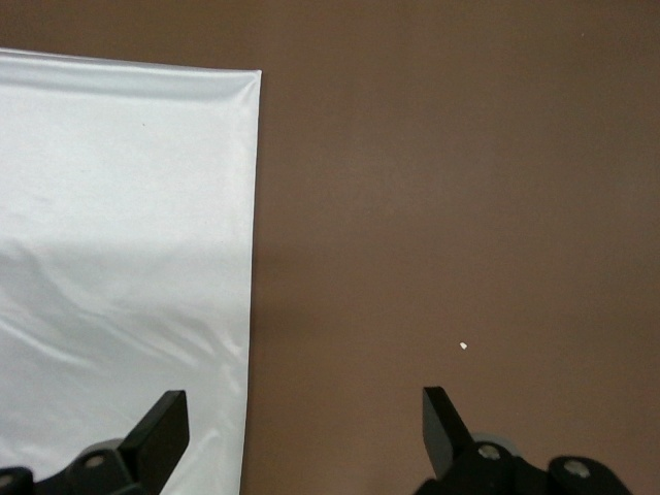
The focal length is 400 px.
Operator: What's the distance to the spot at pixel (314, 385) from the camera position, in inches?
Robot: ~22.0 in
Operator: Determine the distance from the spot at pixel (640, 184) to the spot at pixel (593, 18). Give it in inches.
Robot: ~9.3 in
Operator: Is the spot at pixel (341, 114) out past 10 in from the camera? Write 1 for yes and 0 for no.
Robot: 1
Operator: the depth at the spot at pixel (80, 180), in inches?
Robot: ~20.3 in
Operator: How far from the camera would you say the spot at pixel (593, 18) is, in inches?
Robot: ~21.0 in
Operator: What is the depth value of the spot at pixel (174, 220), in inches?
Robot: ~20.8 in
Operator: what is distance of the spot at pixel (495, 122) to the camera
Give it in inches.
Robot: ~21.2 in
